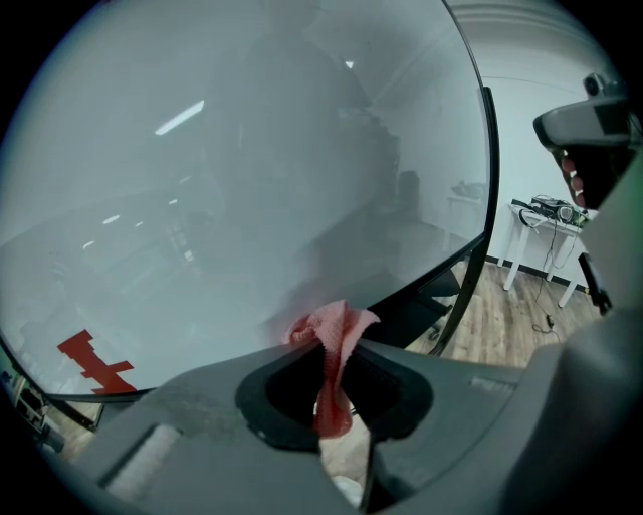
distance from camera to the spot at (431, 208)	0.136 m.
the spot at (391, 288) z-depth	0.150 m.
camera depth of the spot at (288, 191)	0.080 m.
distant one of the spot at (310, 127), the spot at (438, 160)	The spot at (438, 160).
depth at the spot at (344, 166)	0.086 m.
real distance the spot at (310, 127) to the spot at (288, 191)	0.040 m.
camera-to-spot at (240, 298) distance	0.091 m.
